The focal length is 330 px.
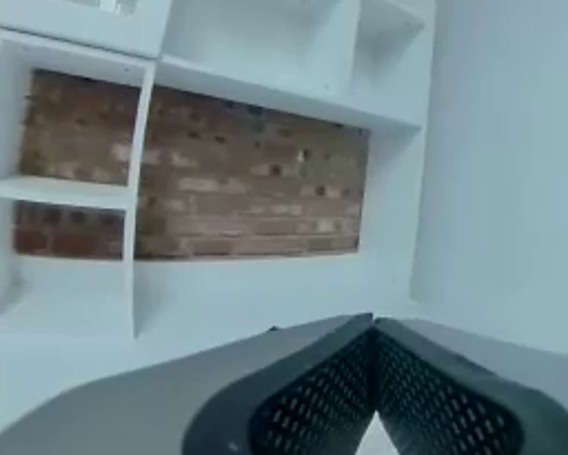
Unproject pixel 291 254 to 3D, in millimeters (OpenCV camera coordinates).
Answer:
(24, 87, 1130)

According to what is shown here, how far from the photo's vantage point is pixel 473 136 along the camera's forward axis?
3.399 feet

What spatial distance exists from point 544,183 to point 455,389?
107.3 centimetres

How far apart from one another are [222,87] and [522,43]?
3.230 feet

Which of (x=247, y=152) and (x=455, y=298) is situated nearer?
(x=247, y=152)

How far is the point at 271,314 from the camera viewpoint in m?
0.823

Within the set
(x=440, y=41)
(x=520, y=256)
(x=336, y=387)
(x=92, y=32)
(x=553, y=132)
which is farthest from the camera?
(x=440, y=41)

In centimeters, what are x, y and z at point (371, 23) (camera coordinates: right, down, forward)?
(24.3, -61.5, 86.5)

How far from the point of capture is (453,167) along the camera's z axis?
112.7 cm

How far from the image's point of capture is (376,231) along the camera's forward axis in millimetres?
1069

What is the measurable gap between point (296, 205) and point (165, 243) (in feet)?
1.340

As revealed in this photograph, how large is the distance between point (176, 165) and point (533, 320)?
115.7 cm

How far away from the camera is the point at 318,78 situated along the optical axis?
809 mm

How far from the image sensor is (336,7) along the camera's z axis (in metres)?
0.736

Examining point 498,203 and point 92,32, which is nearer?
point 92,32

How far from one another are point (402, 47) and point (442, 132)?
42.1 centimetres

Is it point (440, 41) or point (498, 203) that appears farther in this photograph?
point (440, 41)

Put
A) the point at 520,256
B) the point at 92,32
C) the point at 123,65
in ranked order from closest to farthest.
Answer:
the point at 92,32
the point at 123,65
the point at 520,256

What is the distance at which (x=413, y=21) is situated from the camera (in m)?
0.804

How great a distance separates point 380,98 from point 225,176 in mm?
542

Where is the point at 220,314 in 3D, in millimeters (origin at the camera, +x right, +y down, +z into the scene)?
(-145, 197, 803)

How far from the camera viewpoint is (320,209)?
1145 millimetres

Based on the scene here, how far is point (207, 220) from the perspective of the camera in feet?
3.232
